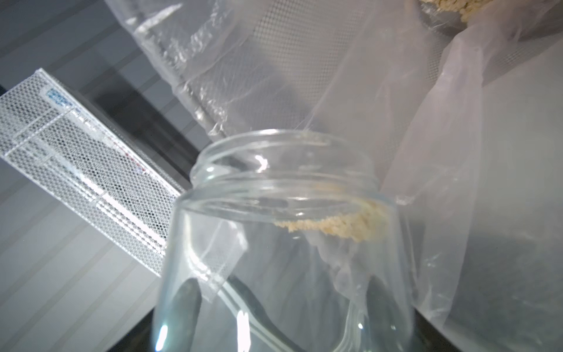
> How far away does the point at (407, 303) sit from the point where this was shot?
72 mm
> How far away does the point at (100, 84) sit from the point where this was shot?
389 mm
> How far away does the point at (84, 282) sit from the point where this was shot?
364 mm
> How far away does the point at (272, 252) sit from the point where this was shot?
79 mm
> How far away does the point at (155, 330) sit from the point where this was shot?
65 mm
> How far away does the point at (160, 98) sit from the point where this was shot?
428 mm
